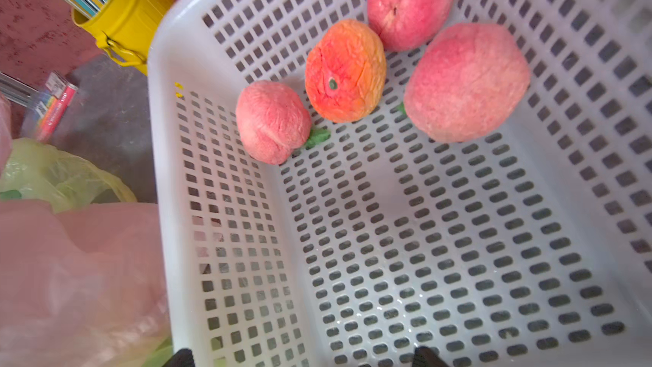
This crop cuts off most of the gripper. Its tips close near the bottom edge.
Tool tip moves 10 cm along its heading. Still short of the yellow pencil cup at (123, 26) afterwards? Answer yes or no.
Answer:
yes
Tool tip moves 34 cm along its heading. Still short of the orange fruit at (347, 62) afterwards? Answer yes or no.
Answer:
no
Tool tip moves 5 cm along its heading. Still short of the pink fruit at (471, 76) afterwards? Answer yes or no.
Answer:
yes
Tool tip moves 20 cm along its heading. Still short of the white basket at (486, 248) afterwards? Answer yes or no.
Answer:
no
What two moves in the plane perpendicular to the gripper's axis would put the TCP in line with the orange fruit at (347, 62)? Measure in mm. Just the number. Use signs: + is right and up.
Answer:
34, 101
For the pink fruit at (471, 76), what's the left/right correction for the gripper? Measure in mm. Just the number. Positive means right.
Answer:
99
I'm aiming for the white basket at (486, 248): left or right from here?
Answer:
right
